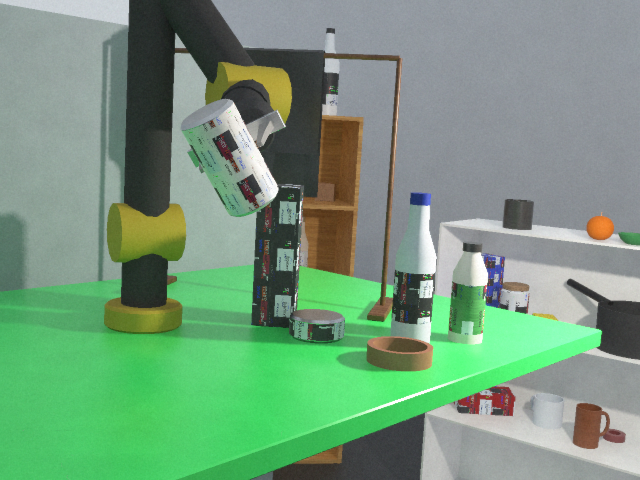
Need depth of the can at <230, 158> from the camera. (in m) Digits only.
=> 0.84
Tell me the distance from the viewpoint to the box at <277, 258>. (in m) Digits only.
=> 1.21
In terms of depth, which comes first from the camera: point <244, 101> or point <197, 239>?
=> point <244, 101>
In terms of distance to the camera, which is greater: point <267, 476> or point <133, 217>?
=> point <267, 476>
